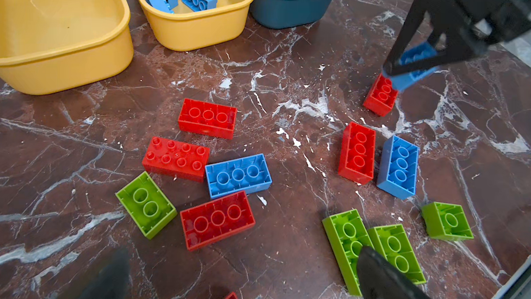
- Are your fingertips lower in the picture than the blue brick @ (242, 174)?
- yes
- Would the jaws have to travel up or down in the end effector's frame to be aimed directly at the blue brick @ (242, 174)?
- down
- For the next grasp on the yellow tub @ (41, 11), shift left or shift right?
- left
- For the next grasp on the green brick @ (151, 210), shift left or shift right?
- left
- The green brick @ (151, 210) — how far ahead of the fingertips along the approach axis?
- roughly 10.2 centimetres
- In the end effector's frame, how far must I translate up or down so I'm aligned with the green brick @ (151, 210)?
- 7.2 centimetres down
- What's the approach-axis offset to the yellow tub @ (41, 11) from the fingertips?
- roughly 32.2 centimetres
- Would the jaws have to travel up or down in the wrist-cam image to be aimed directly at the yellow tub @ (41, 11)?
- up
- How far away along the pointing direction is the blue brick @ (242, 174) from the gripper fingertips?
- roughly 13.6 centimetres
